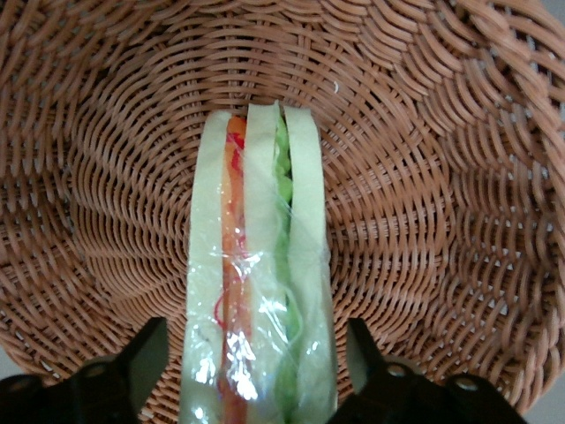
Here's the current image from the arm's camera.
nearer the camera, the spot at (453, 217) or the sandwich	The sandwich
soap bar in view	No
